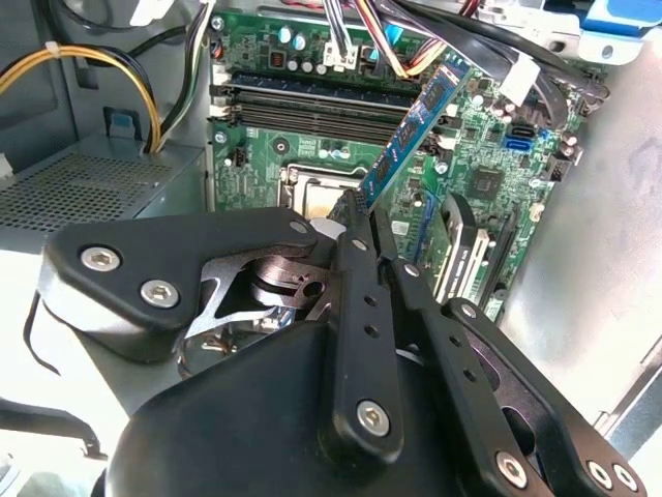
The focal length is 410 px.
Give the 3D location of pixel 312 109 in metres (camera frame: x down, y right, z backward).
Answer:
(-0.089, -0.011, -0.269)

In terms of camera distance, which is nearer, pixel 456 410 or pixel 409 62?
pixel 456 410

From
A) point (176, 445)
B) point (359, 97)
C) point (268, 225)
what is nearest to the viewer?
point (176, 445)

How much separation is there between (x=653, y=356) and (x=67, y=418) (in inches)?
11.95

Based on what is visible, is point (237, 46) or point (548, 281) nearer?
point (237, 46)

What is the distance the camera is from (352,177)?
295 millimetres

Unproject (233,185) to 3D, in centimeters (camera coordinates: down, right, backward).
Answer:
(-4.5, -7.3, -31.1)

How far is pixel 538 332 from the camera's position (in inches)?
11.49

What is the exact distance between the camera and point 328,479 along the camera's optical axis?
0.202 ft

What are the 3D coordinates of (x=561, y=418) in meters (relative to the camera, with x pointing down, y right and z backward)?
(0.038, 0.051, -0.090)

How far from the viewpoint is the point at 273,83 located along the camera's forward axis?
0.828 ft

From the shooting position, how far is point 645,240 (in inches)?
7.95

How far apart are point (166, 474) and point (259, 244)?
0.062m

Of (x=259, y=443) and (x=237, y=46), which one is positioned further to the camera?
(x=237, y=46)

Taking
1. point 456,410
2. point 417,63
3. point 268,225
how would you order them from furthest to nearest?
point 417,63 → point 268,225 → point 456,410

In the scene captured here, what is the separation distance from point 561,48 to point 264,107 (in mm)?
189

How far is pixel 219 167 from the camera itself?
30.4cm

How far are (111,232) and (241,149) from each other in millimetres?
213

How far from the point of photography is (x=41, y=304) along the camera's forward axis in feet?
0.248

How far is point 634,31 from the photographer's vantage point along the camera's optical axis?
4.60 inches

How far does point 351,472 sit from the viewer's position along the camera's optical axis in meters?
0.064

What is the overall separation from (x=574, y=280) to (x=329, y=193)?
0.172m
